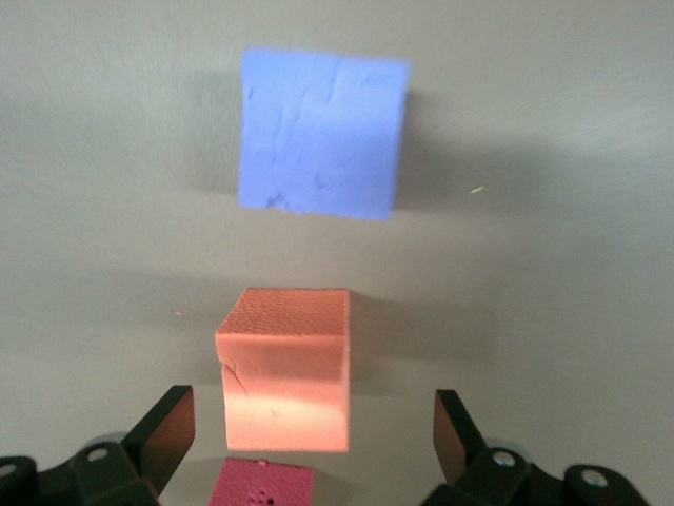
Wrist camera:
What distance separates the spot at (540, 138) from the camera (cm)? 21.3
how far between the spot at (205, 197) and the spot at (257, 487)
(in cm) 18.0
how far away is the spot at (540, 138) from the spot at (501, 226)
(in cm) 4.9
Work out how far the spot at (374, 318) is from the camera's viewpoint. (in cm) 24.3
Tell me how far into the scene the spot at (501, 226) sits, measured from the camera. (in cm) 22.6
